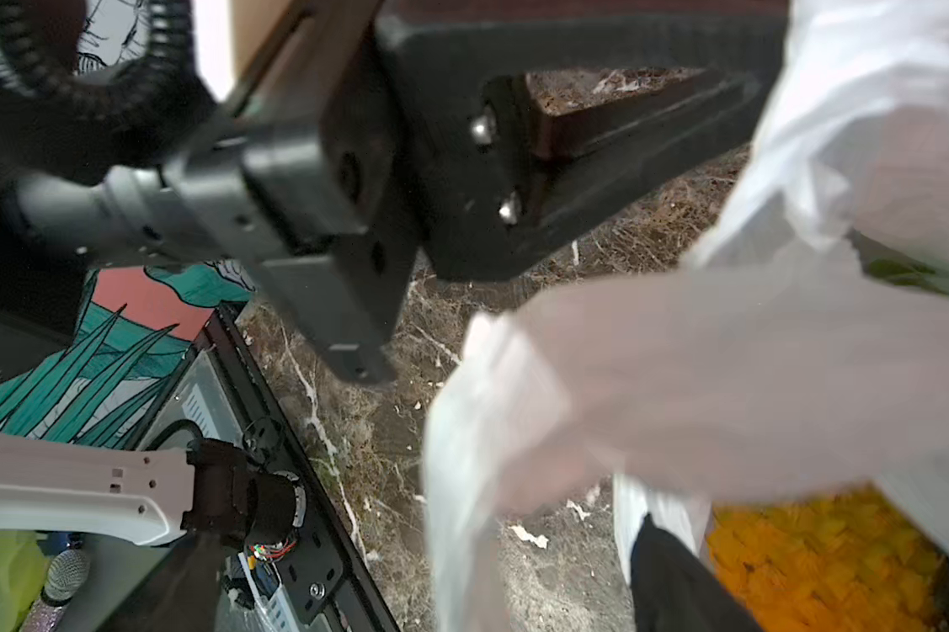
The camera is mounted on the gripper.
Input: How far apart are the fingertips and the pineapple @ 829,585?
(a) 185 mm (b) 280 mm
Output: b
